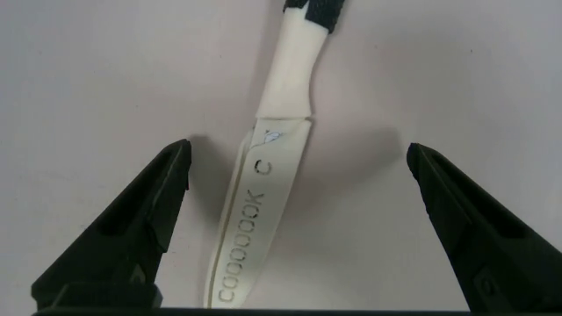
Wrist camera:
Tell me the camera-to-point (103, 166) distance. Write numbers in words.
five inches
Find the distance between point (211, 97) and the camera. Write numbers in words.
five inches
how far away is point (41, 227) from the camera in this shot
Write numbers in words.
five inches
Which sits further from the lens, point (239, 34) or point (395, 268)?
point (395, 268)
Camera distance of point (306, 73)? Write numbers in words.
five inches
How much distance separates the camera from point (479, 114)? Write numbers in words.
five inches
